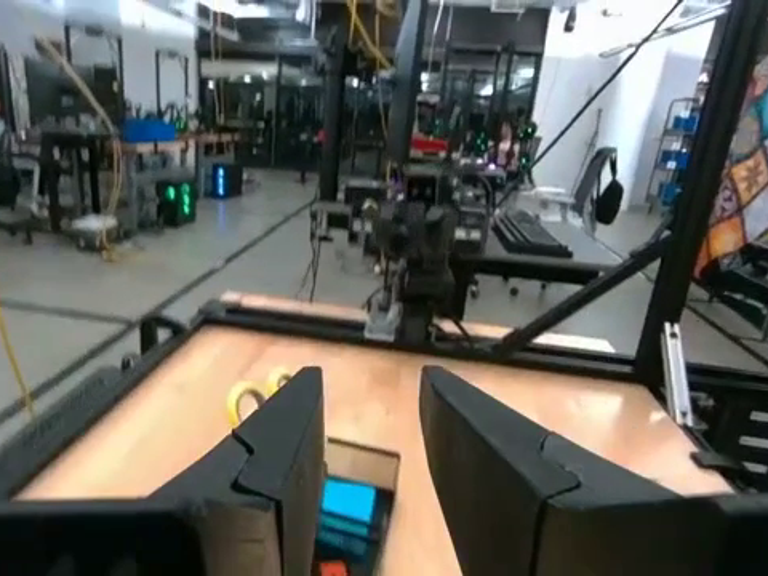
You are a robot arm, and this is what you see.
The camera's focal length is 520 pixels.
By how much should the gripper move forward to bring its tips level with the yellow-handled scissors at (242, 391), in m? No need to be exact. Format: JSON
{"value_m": 0.24}
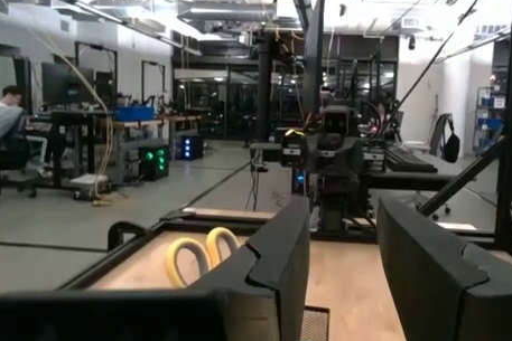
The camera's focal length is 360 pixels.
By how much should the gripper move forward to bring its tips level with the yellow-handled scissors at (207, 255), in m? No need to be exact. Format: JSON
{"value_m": 0.16}
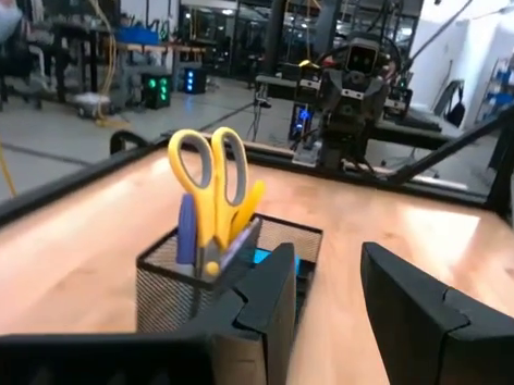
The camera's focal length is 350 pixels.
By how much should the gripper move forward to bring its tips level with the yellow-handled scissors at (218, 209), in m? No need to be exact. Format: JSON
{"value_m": 0.16}
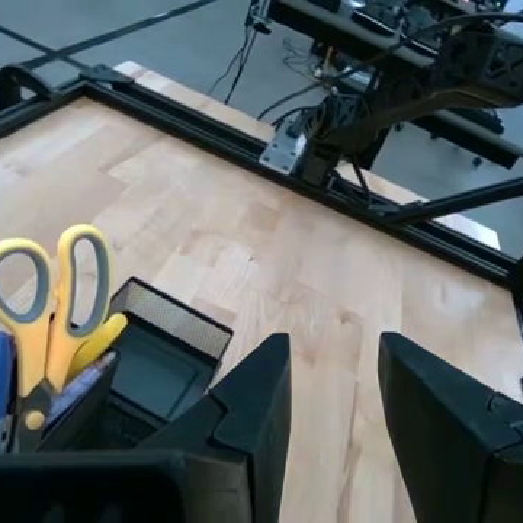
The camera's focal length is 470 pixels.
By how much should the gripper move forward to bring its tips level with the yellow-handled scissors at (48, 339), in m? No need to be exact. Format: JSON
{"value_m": 0.14}
